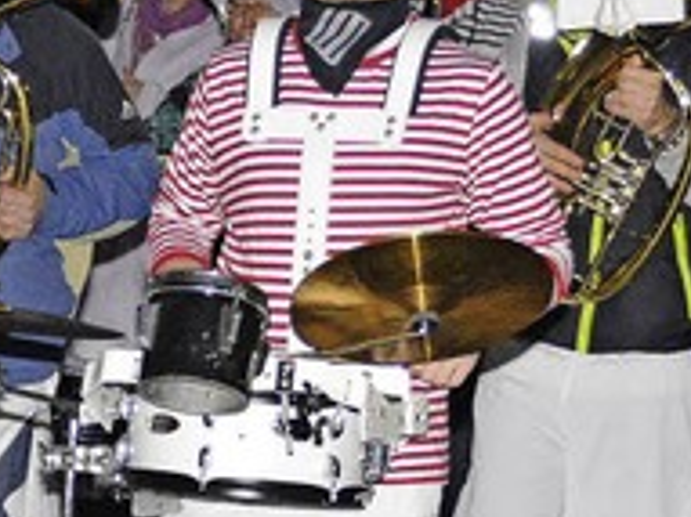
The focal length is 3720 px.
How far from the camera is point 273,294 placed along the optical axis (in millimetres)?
6387

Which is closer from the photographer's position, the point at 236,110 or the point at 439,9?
the point at 236,110

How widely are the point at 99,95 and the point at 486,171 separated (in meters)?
1.54

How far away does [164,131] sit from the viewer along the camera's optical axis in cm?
1036

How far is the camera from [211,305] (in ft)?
19.8

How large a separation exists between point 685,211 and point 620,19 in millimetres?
711

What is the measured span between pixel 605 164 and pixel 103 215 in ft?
3.39

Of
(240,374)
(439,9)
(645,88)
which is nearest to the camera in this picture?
(240,374)

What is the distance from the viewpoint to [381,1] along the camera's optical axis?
6.44 metres

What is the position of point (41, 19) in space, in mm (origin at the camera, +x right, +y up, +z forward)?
(-635, 500, 7762)

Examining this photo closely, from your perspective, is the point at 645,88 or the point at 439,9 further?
the point at 439,9

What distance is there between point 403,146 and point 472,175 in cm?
15

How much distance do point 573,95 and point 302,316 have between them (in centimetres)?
175

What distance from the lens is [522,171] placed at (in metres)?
6.46

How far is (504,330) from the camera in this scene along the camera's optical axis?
607 cm

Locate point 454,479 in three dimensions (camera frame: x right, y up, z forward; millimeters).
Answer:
(284, -580, 9807)

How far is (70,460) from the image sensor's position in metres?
6.27

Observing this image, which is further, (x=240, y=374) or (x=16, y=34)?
(x=16, y=34)

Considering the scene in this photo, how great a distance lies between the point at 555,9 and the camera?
7.59m

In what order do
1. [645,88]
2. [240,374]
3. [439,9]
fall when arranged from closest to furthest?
[240,374]
[645,88]
[439,9]

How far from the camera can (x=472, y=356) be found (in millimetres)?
6238

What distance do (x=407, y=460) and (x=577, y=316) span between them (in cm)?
140

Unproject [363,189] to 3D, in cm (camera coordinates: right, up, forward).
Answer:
(3, 12, 634)
